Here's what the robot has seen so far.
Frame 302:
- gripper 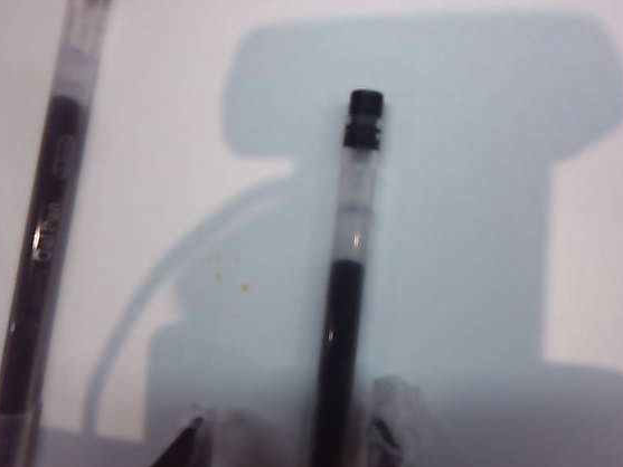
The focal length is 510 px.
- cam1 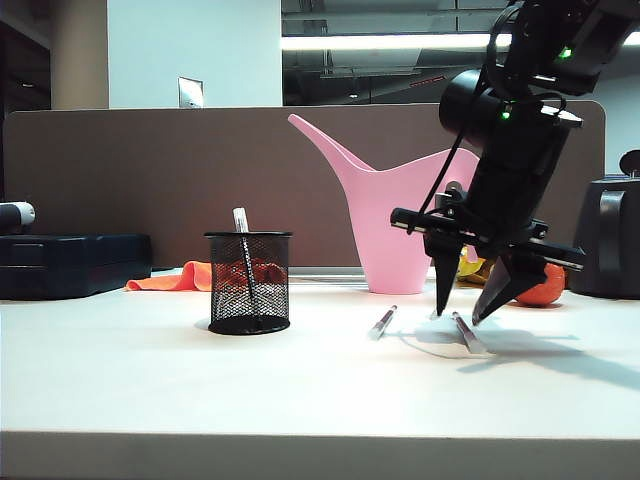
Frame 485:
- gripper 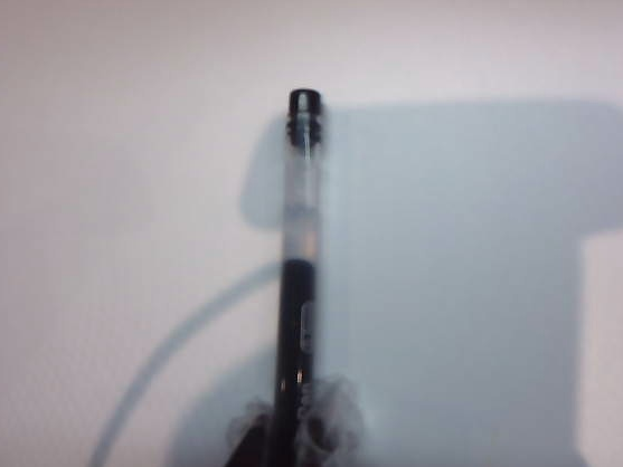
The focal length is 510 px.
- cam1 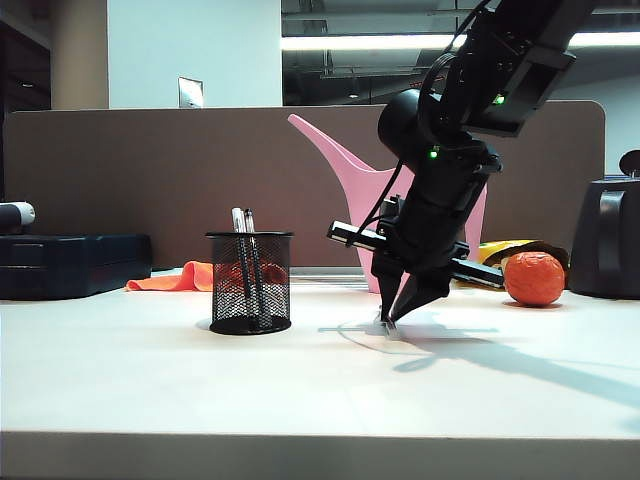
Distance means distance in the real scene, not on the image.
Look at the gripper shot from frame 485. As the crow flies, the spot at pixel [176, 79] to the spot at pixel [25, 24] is 0.052 m.
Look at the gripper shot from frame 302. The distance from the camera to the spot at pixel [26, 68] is 0.132 m.
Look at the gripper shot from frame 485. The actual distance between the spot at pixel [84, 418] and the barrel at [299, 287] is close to 0.063 m.
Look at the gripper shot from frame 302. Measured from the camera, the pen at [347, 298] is 0.109 m away.
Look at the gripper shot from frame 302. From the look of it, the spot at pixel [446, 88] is 0.104 m from the camera.
